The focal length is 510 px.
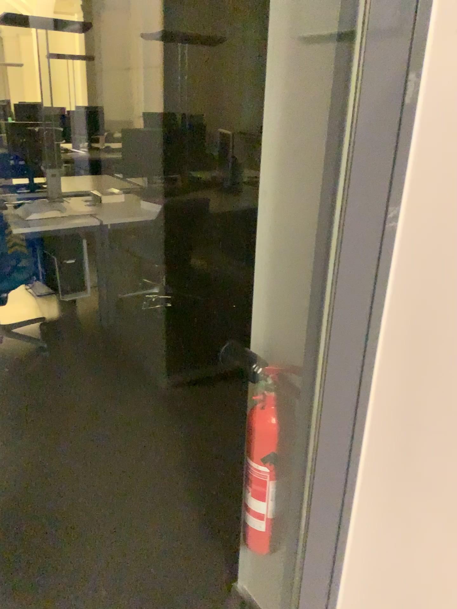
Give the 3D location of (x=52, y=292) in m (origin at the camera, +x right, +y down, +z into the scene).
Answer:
(-1.20, -0.04, 3.47)

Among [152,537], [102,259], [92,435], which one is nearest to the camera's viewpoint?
[152,537]

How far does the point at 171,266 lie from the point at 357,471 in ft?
8.85

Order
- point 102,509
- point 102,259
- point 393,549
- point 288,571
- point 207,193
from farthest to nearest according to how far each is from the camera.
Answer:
point 207,193
point 102,259
point 102,509
point 288,571
point 393,549

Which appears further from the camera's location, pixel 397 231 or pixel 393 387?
pixel 393 387

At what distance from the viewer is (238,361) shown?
3.08m

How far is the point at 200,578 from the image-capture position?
1.67m

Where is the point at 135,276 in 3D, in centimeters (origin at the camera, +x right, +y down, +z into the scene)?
(-71, -17, 392)

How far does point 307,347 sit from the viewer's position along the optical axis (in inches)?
34.4

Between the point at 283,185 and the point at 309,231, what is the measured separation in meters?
0.11

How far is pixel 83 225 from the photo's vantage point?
318 cm

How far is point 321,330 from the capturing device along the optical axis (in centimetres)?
84

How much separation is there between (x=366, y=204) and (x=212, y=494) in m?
1.58

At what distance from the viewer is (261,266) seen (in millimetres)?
1159

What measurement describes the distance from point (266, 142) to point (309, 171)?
5.6 inches

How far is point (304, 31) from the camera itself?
36.4 inches

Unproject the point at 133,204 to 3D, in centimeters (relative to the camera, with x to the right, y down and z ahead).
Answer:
(-74, -73, 396)

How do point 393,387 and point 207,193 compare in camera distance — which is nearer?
point 393,387

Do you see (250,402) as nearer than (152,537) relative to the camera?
Yes

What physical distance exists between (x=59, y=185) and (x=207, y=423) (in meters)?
2.49

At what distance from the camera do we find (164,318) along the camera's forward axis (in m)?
3.57

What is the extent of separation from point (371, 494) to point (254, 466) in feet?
0.86

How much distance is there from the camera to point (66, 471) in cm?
214
